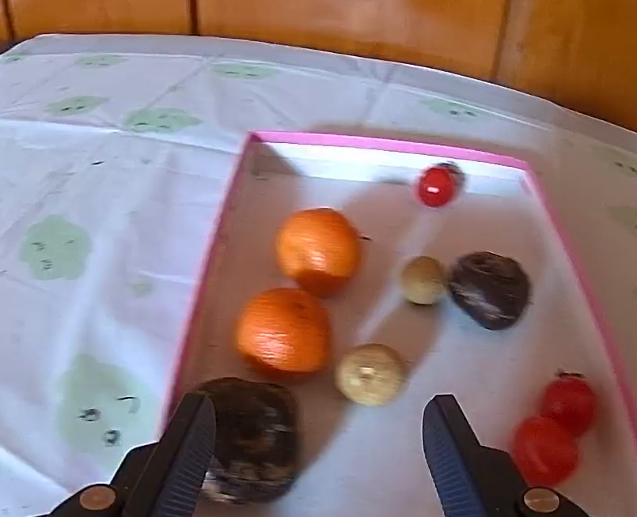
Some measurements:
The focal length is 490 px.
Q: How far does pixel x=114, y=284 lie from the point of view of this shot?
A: 9.6 inches
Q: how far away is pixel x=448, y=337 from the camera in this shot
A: 8.9 inches
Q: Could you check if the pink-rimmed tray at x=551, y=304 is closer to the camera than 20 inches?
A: yep
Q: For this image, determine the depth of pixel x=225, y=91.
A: 16.3 inches
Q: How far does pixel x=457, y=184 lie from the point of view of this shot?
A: 12.3 inches
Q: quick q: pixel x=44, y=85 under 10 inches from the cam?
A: nope
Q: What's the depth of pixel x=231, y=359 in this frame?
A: 8.2 inches
